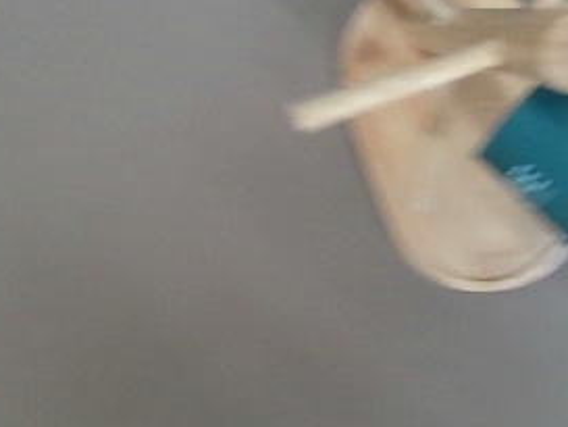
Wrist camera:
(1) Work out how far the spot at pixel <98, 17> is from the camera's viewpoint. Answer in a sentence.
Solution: Looking through the camera, the spot at pixel <98, 17> is about 0.509 metres away.
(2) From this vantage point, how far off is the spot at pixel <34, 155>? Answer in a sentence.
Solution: As far as I can tell, the spot at pixel <34, 155> is 0.529 metres from the camera.
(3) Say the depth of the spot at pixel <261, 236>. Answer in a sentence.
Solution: The spot at pixel <261, 236> is at a depth of 0.544 metres.
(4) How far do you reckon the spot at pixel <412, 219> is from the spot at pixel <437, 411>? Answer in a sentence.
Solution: distance from the spot at pixel <412, 219> to the spot at pixel <437, 411> is roughly 0.149 metres
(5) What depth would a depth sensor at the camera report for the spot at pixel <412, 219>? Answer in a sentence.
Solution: The camera is separated from the spot at pixel <412, 219> by 0.532 metres.
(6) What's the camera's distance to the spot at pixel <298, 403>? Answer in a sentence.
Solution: Measured from the camera, the spot at pixel <298, 403> is 0.575 metres away.
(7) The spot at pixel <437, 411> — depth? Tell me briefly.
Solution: The depth at the spot at pixel <437, 411> is 0.578 metres.
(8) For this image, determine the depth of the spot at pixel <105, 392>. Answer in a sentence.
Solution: The image puts the spot at pixel <105, 392> at a depth of 0.571 metres.
